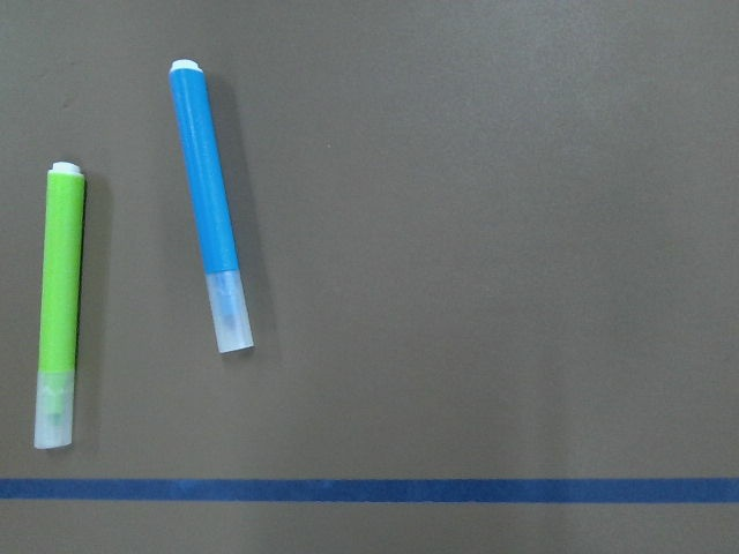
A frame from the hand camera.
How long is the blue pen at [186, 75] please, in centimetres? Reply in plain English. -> The span of the blue pen at [186, 75] along its longest direction is 13.0 centimetres.
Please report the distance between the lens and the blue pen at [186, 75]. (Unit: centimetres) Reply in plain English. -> In camera coordinates, the blue pen at [186, 75] has a depth of 23.4 centimetres.
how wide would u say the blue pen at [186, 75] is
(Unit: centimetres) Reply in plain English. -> The breadth of the blue pen at [186, 75] is about 1.4 centimetres.
